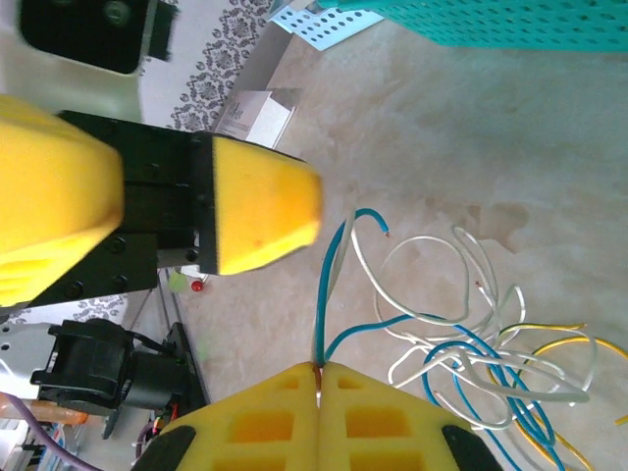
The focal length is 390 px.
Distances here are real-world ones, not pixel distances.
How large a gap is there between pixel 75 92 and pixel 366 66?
328mm

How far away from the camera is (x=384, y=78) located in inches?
14.64

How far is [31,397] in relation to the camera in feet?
1.193

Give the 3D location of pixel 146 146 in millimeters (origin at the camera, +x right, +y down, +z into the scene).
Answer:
(-68, -38, 155)

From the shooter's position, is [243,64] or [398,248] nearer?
[398,248]

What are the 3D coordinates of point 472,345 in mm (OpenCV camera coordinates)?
(82, 55, 198)

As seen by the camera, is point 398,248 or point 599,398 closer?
point 599,398

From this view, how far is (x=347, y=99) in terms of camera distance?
0.412 m

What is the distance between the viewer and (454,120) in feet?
0.912

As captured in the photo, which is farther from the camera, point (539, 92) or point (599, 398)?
point (539, 92)

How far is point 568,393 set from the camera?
0.162 m

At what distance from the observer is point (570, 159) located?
0.663 ft

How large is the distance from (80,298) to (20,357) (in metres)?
0.302

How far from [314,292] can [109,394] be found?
0.244m

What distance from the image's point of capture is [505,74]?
0.257m

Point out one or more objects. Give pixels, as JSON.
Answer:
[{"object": "cables", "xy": [481, 339]}]

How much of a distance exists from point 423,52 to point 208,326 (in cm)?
38.0

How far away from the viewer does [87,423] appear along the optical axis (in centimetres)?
74.1
